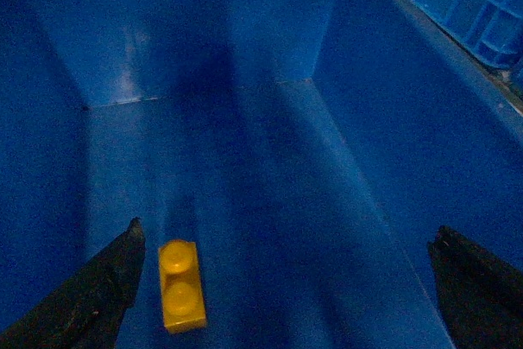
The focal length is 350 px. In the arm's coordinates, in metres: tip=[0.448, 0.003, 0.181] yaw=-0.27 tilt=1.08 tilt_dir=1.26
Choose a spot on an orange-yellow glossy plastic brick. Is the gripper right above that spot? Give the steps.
Orange-yellow glossy plastic brick: pixel (184, 314)
Where the gripper would land: (254, 332)
Offset right in the image ≈ -0.053 m
Offset up in the image ≈ 0.007 m
Image right, in the arm's axes = (cos(yaw), sin(yaw)) = (cos(-0.27), sin(-0.27)) = (0.964, -0.267)
Image up, in the arm's axes = (-sin(yaw), cos(yaw)) = (0.267, 0.964)
Move = offset right × image right + offset up × image up = -0.053 × (0.964, -0.267) + 0.007 × (0.267, 0.964) = (-0.049, 0.021) m
New position = tip + move = (0.448, 0.003) + (-0.049, 0.021) = (0.399, 0.024) m
Distance to move = √((-0.049)² + 0.021²) = 0.053 m
Lined up (within 0.02 m)? 0.053 ≥ 0.02, so no
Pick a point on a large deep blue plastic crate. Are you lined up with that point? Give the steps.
Large deep blue plastic crate: pixel (268, 106)
Where the gripper would land: (254, 332)
Offset right in the image ≈ 0.026 m
Offset up in the image ≈ 0.271 m
Image right, in the arm's axes = (cos(yaw), sin(yaw)) = (cos(-0.27), sin(-0.27)) = (0.964, -0.267)
Image up, in the arm's axes = (-sin(yaw), cos(yaw)) = (0.267, 0.964)
Move = offset right × image right + offset up × image up = 0.026 × (0.964, -0.267) + 0.271 × (0.267, 0.964) = (0.097, 0.254) m
New position = tip + move = (0.448, 0.003) + (0.097, 0.254) = (0.545, 0.257) m
Distance to move = √(0.097² + 0.254²) = 0.272 m
Lined up (within 0.02 m)? 0.272 ≥ 0.02, so no
